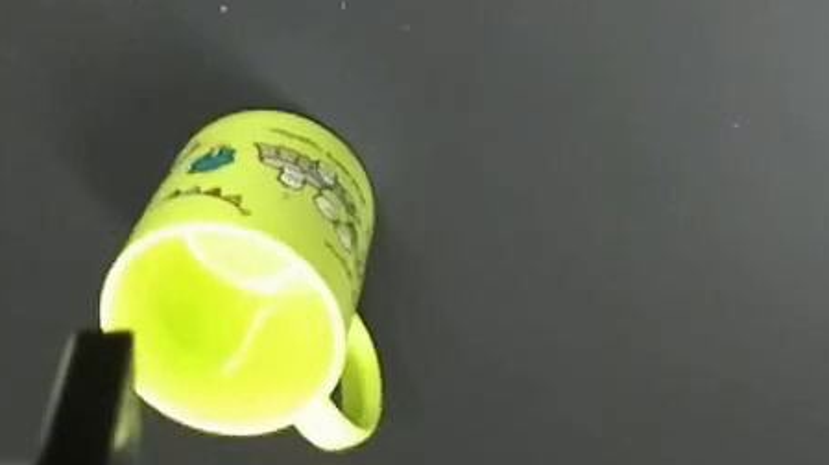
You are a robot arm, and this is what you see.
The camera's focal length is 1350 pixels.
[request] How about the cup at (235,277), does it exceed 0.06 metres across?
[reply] Yep
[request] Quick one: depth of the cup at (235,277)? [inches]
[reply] About 20.5 inches
